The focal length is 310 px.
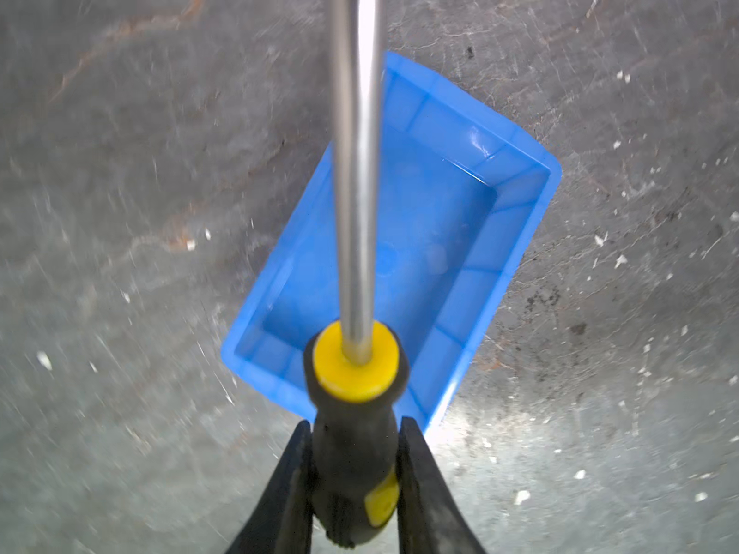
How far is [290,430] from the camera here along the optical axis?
0.791 feet

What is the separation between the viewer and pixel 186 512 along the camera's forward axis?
0.774 ft

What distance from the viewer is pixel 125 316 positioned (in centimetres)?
22.5

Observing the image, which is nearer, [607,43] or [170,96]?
[170,96]

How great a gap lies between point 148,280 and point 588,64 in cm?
38.2

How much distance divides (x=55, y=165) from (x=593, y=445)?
46.6cm

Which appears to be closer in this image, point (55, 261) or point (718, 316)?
point (55, 261)

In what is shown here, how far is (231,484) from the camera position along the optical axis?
0.238 metres

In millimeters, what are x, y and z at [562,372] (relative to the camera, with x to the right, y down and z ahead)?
(157, 73, 263)

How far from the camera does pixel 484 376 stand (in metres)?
0.256

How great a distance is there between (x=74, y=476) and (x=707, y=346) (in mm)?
515

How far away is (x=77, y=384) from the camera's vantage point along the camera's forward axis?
22.3cm

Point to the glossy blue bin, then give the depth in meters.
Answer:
(512,206), 0.216 meters

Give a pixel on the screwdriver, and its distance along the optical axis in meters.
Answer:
(354, 431), 0.062 meters

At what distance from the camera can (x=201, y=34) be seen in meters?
0.222

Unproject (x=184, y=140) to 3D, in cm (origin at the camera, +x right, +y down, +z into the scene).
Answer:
(-13.8, -9.6, 22.4)

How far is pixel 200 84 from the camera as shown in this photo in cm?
22.3

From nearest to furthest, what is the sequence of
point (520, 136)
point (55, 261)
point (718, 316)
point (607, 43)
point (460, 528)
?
point (460, 528) < point (520, 136) < point (55, 261) < point (607, 43) < point (718, 316)

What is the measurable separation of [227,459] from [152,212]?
7.24 inches
